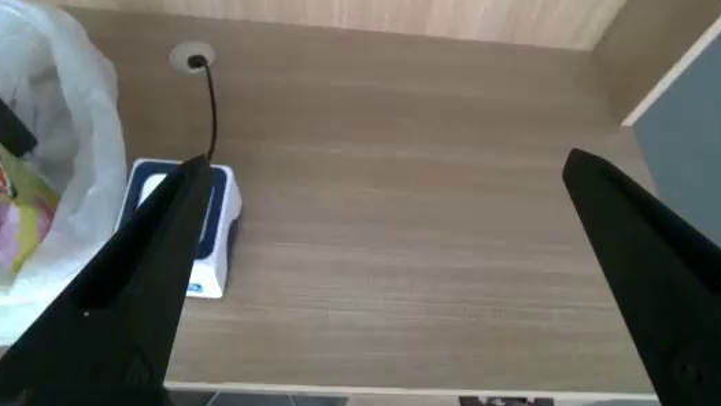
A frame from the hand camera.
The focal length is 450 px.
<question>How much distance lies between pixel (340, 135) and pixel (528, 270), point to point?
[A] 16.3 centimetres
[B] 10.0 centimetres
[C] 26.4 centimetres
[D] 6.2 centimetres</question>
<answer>[C]</answer>
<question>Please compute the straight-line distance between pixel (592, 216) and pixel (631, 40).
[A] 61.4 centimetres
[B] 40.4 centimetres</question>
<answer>[A]</answer>
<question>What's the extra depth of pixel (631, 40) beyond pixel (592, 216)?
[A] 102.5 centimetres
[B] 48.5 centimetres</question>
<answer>[B]</answer>
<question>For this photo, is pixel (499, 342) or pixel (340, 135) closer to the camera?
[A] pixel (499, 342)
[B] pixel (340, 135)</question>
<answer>[A]</answer>
